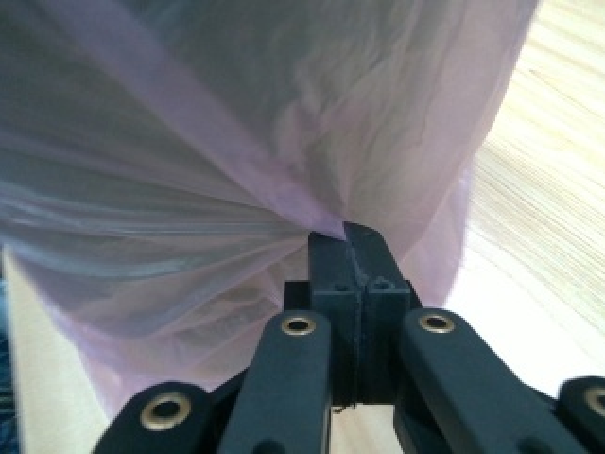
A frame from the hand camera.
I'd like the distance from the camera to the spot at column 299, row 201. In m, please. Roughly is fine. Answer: 0.12
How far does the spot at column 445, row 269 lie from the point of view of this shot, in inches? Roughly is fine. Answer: 9
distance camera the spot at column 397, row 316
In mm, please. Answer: 81
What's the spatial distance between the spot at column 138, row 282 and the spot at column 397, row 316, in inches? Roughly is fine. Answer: 3
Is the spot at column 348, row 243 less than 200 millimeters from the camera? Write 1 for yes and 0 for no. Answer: 1
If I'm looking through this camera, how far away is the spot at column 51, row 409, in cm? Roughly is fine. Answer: 20
